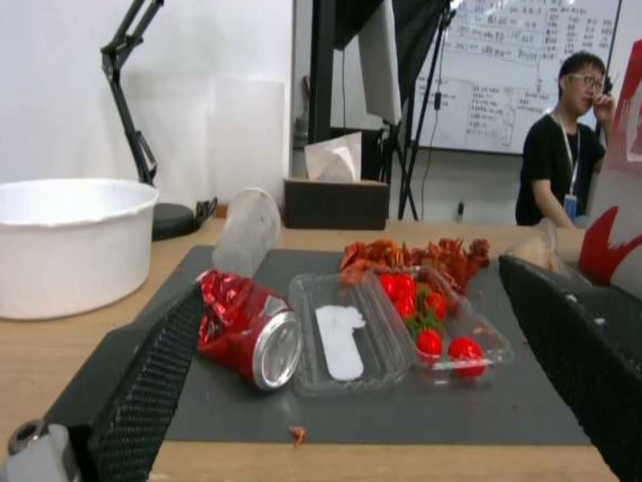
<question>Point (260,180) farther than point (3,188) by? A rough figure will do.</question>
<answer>34 centimeters.</answer>
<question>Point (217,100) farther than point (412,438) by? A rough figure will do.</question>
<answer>49 centimeters.</answer>
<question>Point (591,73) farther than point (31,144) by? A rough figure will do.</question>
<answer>92 centimeters.</answer>
